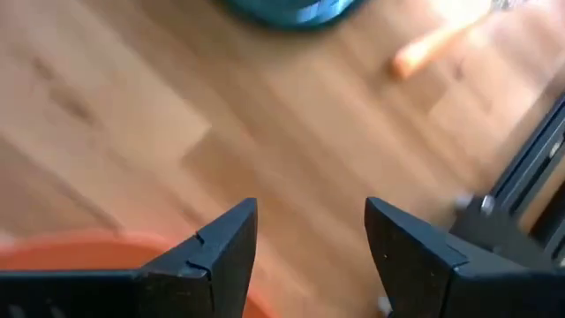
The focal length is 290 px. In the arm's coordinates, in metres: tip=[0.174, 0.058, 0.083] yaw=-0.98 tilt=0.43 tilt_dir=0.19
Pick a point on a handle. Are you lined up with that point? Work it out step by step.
Handle: pixel (426, 48)
Where the gripper would land: (277, 190)
Offset right in the picture ≈ 0.123 m
Offset up in the picture ≈ 0.115 m
Picture right, in the arm's axes = (cos(yaw), sin(yaw)) = (cos(-0.98), sin(-0.98)) = (0.557, -0.830)
Picture up, in the arm's axes = (-sin(yaw), cos(yaw)) = (0.830, 0.557)
Move = offset right × picture right + offset up × picture up = 0.123 × (0.557, -0.830) + 0.115 × (0.830, 0.557) = (0.164, -0.038) m
Goal = tip + move = (0.174, 0.058) + (0.164, -0.038) = (0.338, 0.020) m
Length of the move = √(0.164² + (-0.038)²) = 0.168 m
Lined up (within 0.02 m)? 0.168 ≥ 0.02, so no
